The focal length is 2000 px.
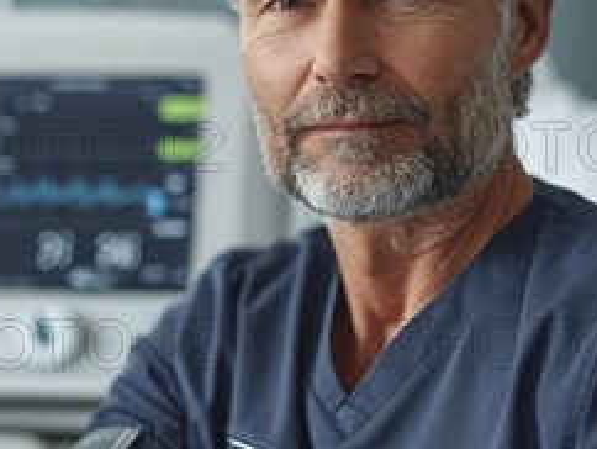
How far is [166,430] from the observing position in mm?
1538

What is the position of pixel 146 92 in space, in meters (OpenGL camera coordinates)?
(-0.15, 0.13, -1.96)

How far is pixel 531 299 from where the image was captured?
54.3 inches

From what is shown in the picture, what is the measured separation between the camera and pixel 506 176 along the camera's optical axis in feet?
4.84

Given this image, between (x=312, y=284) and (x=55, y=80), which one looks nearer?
(x=312, y=284)

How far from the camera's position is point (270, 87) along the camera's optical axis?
4.85ft

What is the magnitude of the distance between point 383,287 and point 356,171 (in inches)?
4.5

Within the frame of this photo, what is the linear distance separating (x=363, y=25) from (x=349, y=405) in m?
0.27

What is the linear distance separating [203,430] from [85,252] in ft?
1.51

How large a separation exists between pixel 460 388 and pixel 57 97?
2.37ft

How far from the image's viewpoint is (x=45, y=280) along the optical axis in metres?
1.94

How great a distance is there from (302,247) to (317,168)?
0.16m

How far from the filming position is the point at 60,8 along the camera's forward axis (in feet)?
9.33

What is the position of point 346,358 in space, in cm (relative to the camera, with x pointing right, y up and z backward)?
(4, -10, -152)

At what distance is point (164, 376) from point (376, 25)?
1.09ft

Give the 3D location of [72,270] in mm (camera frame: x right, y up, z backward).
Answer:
(-220, -44, -1941)

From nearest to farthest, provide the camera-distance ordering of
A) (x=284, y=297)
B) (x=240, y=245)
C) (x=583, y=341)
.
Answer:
(x=583, y=341)
(x=284, y=297)
(x=240, y=245)

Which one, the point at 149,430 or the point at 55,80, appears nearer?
the point at 149,430

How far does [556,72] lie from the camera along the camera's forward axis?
229 cm

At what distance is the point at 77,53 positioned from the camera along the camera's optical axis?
1975 millimetres

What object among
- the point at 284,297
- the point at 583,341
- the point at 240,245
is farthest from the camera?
the point at 240,245

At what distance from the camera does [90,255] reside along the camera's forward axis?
194 cm
